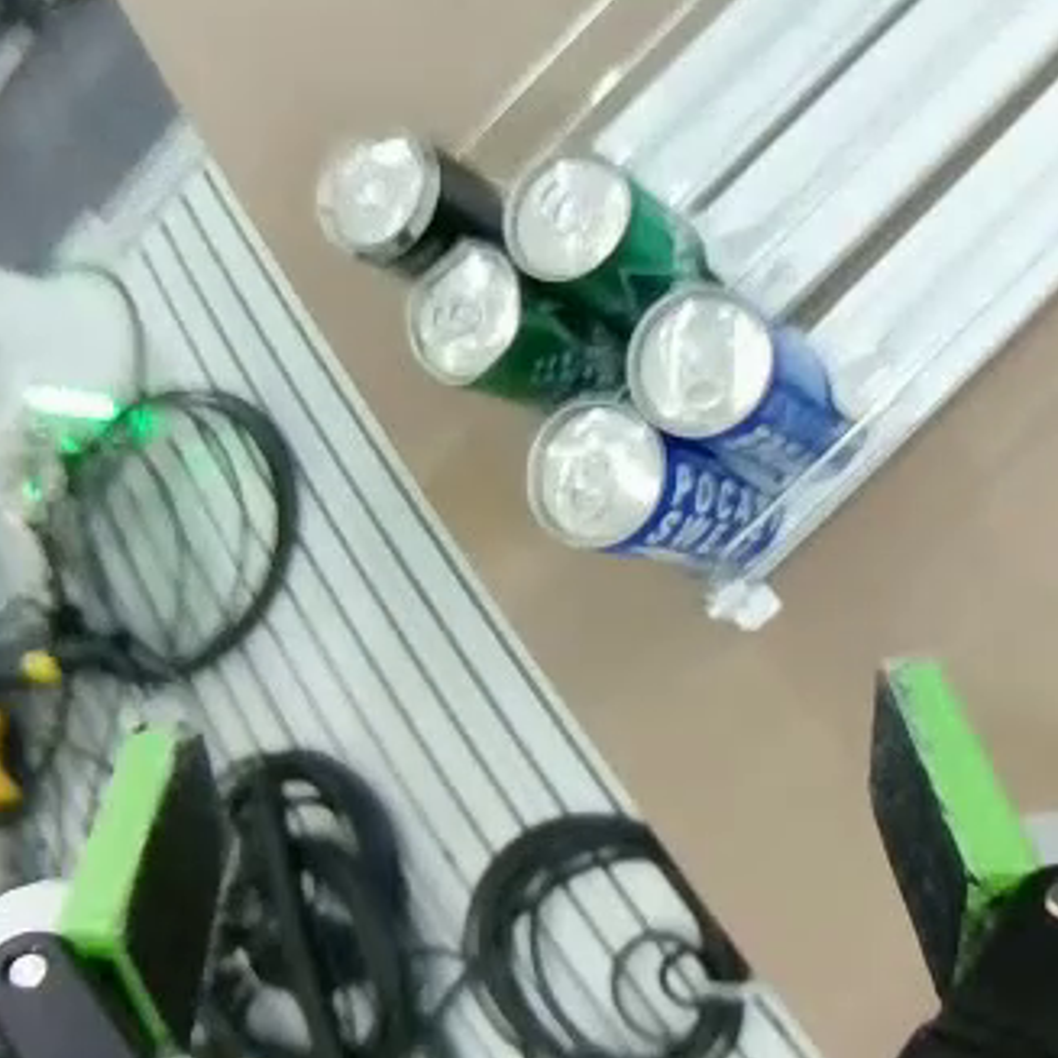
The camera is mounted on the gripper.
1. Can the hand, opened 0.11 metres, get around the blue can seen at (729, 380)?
Yes.
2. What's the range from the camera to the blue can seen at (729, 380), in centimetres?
38.6 centimetres.
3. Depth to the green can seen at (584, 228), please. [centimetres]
41.9 centimetres.
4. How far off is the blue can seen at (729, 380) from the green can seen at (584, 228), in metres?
0.081 metres.
